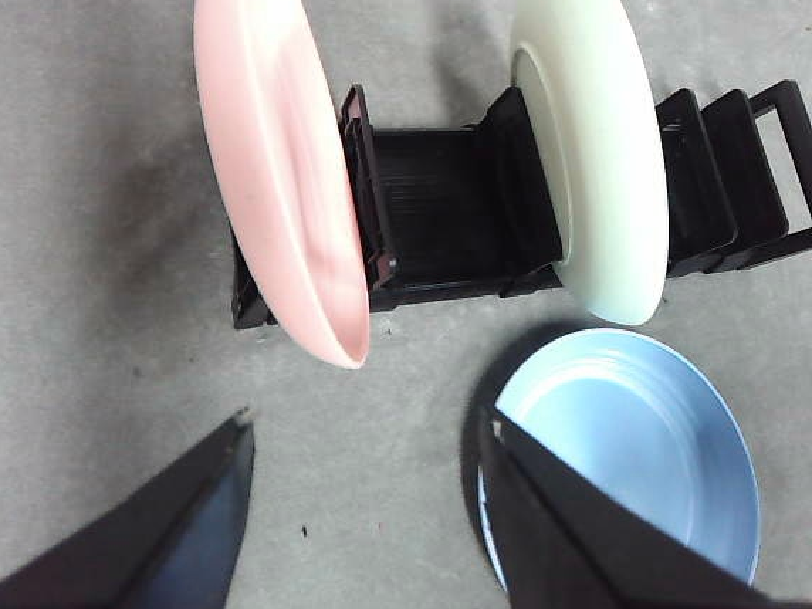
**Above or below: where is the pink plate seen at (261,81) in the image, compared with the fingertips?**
above

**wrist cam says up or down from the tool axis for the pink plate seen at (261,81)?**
up

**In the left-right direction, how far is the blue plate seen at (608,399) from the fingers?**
0.157m right

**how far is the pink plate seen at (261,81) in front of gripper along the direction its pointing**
0.115m

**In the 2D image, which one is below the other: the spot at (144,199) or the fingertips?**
the fingertips

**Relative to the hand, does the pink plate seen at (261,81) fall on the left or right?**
left

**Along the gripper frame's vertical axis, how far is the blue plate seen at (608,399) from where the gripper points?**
0.157m down

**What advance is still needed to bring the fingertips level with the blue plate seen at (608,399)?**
0.266m

